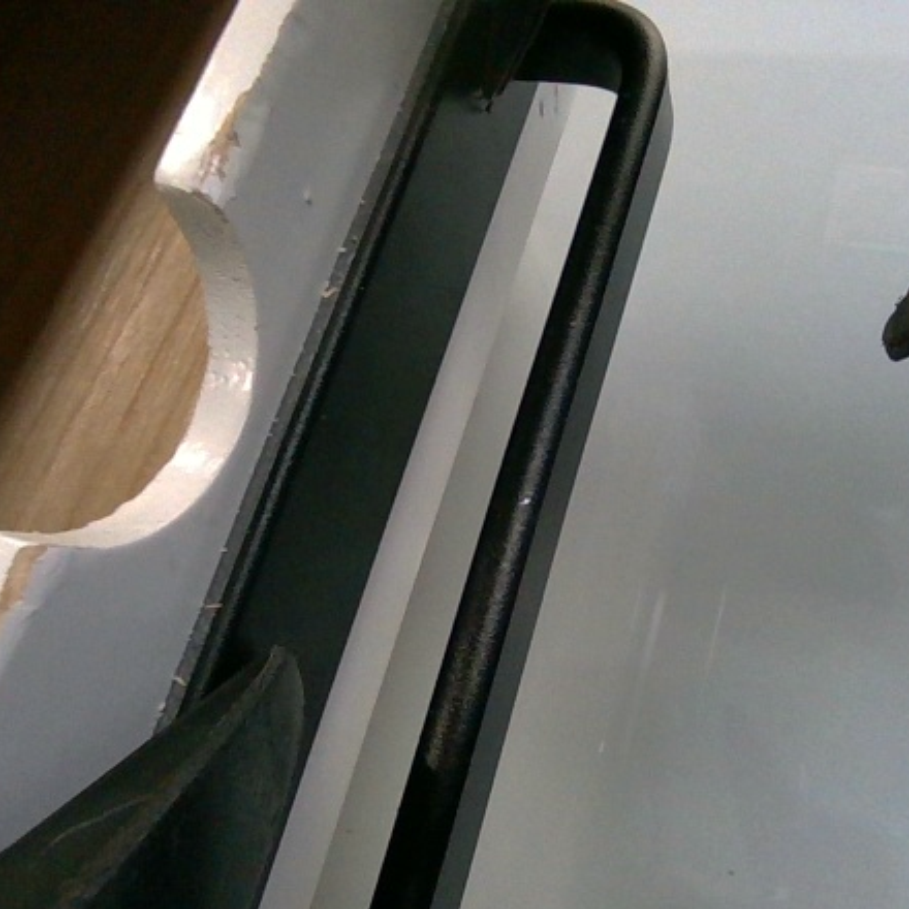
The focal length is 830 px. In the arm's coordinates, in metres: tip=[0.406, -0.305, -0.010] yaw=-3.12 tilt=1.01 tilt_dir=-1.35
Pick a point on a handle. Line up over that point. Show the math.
Handle: at (525, 476)
Spot straight below the gripper: (724, 815)
Gap right in the image ≈ -0.008 m
Gap up in the image ≈ 0.022 m
Image right, in the arm's axes = (cos(yaw), sin(yaw)) = (cos(-3.12), sin(-3.12)) = (-1.000, -0.022)
Image up, in the arm's axes = (-sin(yaw), cos(yaw)) = (0.022, -1.000)
Move = gap right × image right + gap up × image up = -0.008 × (-1.000, -0.022) + 0.022 × (0.022, -1.000) = (0.008, -0.022) m
New position = tip + move = (0.406, -0.305) + (0.008, -0.022) = (0.414, -0.327) m
Distance to move = √(0.008² + (-0.022)²) = 0.023 m
Lined up to begin with (within 0.02 m)? 0.023 ≥ 0.02, so no
